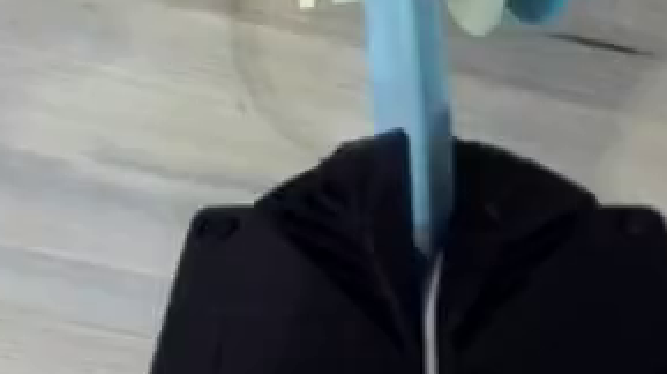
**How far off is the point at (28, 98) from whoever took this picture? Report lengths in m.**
approx. 0.434m

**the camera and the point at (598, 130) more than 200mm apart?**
yes

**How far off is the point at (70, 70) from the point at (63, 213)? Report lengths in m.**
approx. 0.076m

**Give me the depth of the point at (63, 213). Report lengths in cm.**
approx. 45.4cm

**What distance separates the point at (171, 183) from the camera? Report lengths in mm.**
approx. 449mm

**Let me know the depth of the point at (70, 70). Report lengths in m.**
approx. 0.429m

